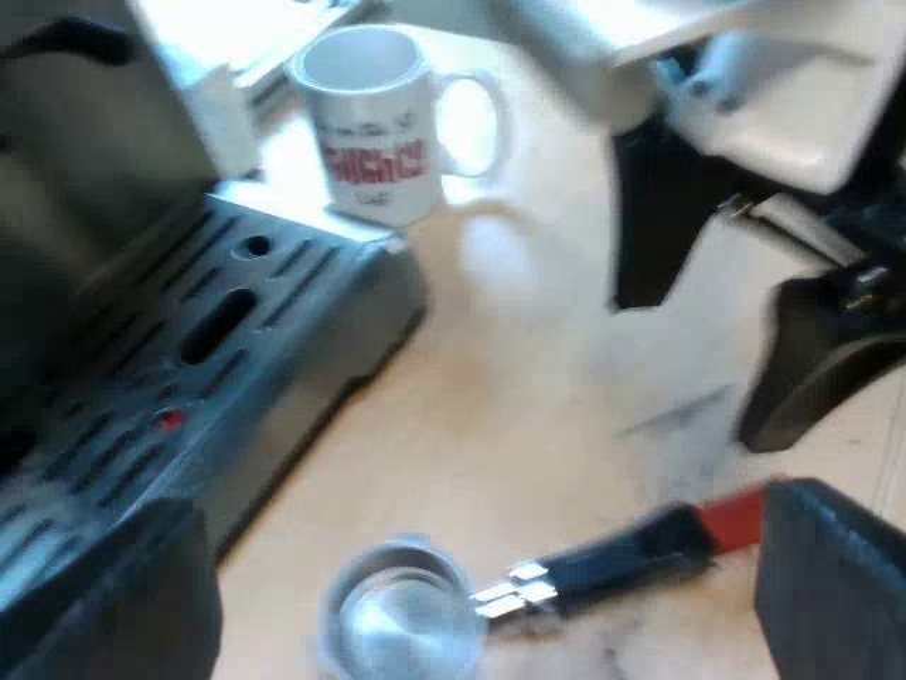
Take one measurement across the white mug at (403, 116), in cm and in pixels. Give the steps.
True size ≈ 11.0 cm
Opposite edges: (320, 144), (497, 86)
Size in pixels = sqrt((497 - 320)^2 + (144 - 86)^2) = 186 px
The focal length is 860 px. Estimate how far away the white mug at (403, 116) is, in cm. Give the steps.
Distance from the camera = focal length * true size / size in pixels = 860 * 11.0 / 186 = 50.9 cm
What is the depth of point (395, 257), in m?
0.442
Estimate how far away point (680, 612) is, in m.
0.356
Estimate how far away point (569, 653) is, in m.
0.347
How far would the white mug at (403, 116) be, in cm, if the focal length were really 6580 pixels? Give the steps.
Distance from the camera = focal length * true size / size in pixels = 6580 * 11.0 / 186 = 389.1 cm
